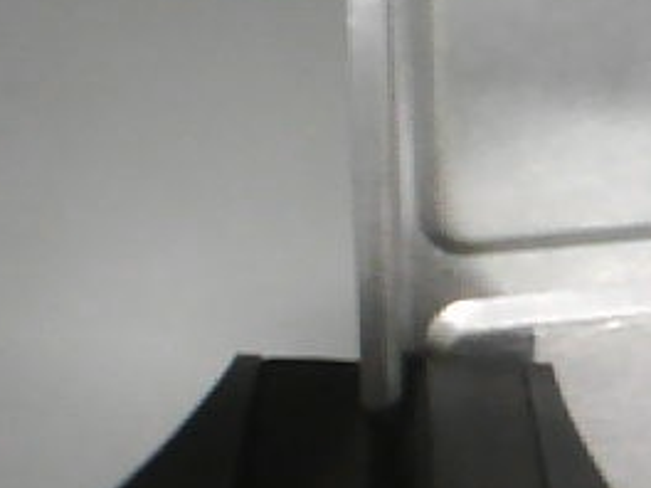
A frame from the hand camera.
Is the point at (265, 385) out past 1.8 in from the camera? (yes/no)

yes

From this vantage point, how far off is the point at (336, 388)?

Somewhere near 4.4 in.

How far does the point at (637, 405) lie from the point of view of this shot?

Its depth is about 5.6 in.

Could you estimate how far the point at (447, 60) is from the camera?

4.9 in.

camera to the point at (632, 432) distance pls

I'd estimate 5.7 in.

